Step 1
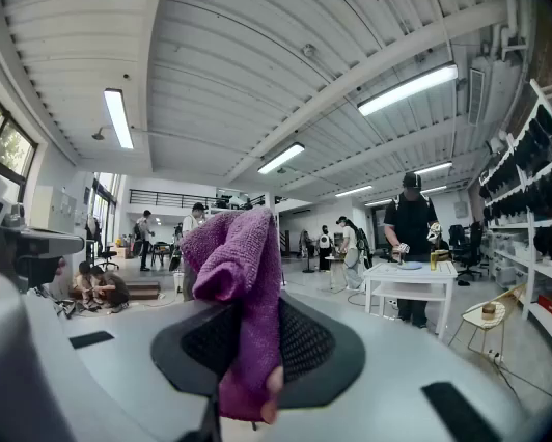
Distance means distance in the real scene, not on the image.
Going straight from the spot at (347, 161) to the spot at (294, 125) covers 196 cm.
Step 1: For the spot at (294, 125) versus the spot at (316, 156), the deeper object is the spot at (316, 156).
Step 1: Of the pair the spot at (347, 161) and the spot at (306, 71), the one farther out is the spot at (347, 161).
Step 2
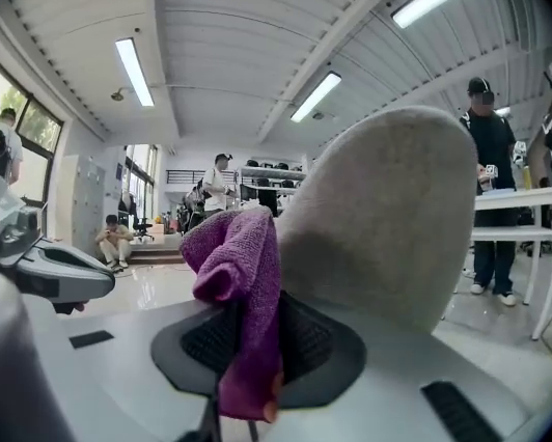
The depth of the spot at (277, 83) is 203 cm.
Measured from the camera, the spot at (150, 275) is 181 cm away.
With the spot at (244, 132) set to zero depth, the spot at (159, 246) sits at -53 cm.
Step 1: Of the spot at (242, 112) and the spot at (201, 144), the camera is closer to the spot at (242, 112).
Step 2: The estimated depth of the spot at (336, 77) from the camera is 152 cm.
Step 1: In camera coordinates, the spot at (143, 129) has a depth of 165 cm.
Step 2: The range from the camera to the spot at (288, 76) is 188 cm.
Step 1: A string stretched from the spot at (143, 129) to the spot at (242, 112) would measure 153 cm.
